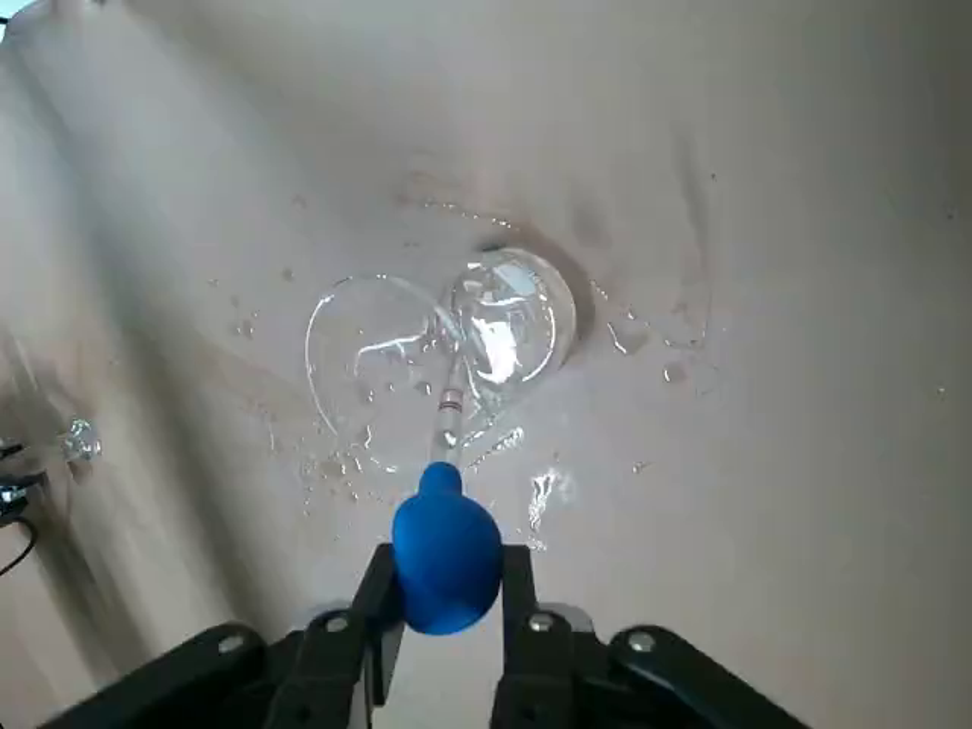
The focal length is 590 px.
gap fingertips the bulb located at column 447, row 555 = 0.024 meters
